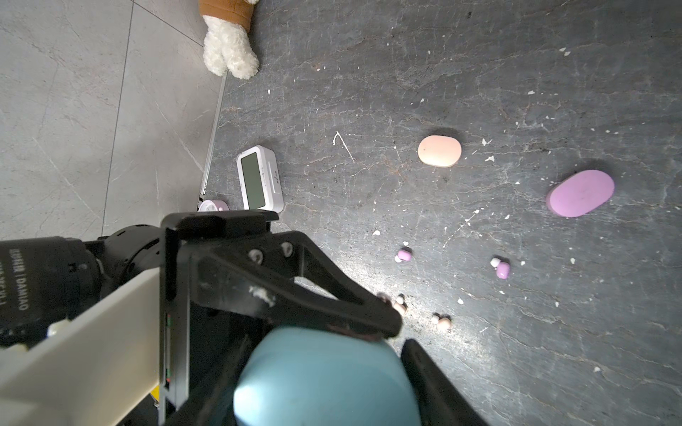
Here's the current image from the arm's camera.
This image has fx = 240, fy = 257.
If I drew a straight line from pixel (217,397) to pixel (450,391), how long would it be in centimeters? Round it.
7
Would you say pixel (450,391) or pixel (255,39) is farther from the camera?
pixel (255,39)
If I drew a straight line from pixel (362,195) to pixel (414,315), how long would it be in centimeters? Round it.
21
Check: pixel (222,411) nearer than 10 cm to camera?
Yes
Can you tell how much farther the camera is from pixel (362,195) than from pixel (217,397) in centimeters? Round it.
37
